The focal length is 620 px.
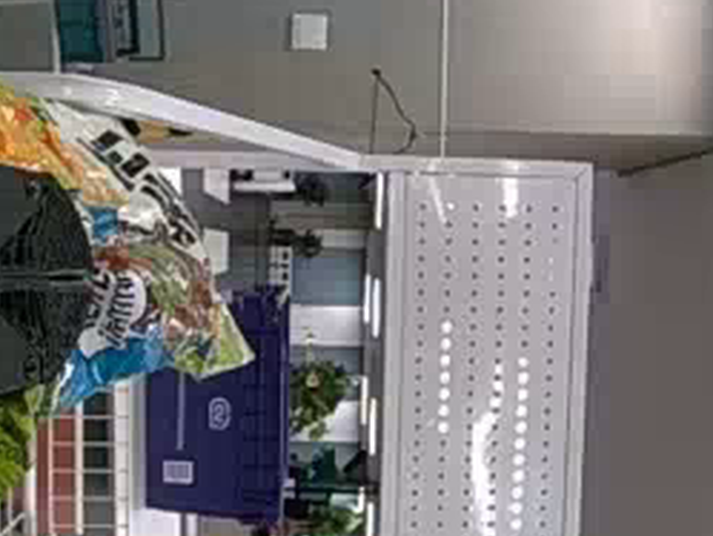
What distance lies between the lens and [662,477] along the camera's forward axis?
2.637m

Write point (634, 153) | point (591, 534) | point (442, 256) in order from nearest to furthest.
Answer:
point (442, 256) < point (634, 153) < point (591, 534)

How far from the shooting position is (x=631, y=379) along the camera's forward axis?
291.4 cm

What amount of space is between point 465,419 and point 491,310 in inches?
4.27

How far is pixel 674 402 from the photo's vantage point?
102.11 inches

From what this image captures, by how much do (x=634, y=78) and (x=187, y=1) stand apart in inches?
63.13

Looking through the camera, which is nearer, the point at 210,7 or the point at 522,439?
the point at 522,439

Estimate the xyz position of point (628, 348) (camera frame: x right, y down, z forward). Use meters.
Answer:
(1.244, 0.371, 2.963)

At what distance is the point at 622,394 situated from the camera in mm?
2980

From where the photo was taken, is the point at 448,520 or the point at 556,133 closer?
the point at 448,520

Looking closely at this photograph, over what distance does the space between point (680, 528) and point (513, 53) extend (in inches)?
76.00

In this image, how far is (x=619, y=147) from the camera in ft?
8.160

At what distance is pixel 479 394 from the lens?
0.611 metres

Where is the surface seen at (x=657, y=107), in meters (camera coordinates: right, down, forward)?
(1.055, -0.566, 2.290)

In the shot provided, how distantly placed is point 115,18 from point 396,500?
5.455ft

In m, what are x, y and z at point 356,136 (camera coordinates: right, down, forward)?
(-0.005, -0.472, 2.244)

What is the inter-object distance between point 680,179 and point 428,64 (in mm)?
1179

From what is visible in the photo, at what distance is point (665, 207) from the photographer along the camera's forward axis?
8.896 ft

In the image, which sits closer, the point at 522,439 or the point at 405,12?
the point at 522,439

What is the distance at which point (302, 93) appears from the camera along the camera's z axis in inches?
87.32

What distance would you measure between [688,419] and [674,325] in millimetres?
376

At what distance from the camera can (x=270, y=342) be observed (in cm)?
139.4

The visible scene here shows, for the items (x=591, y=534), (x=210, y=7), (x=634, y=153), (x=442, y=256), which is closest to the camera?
(x=442, y=256)
